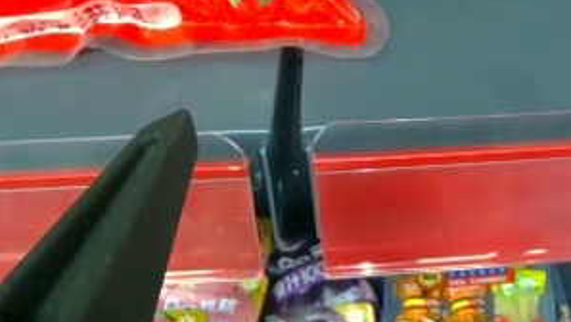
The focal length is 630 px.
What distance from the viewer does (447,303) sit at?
563mm

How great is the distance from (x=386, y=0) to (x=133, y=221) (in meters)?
0.174

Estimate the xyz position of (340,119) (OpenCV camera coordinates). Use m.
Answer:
(0.018, -0.013, 0.206)

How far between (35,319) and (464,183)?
139mm

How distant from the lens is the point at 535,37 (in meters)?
0.219

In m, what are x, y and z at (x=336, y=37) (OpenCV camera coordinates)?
(0.019, -0.045, 0.226)

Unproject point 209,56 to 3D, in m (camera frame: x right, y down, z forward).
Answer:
(-0.026, -0.038, 0.234)

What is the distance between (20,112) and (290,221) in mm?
99

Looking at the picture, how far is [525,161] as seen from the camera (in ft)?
0.614

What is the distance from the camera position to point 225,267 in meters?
0.215

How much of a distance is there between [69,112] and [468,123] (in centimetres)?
13.3

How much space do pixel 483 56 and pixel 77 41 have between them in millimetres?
145

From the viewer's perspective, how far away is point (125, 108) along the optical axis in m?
0.223

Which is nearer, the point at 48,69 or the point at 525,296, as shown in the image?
the point at 48,69

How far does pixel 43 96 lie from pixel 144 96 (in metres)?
0.036

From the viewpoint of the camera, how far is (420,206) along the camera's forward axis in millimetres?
199

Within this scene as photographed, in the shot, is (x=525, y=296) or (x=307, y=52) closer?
(x=307, y=52)

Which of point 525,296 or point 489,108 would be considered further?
point 525,296

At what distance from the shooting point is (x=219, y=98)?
0.220 metres

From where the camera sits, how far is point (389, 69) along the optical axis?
219 millimetres

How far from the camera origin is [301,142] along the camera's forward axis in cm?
20.3
